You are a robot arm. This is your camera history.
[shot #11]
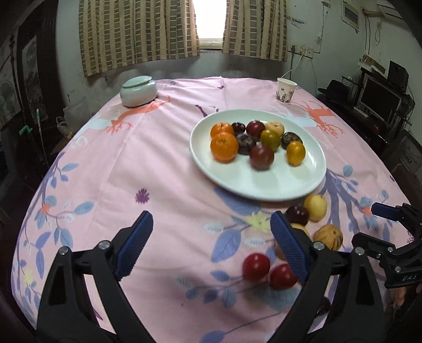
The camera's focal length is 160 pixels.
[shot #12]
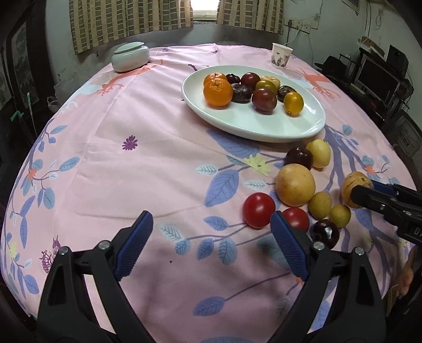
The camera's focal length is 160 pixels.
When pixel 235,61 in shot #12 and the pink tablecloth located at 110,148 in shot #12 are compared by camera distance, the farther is pixel 235,61 in shot #12.
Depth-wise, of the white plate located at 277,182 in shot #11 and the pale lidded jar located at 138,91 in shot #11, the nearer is the white plate.
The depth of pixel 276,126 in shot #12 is 0.227 m.
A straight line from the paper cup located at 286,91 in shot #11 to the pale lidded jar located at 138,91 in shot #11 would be 0.485 m long.
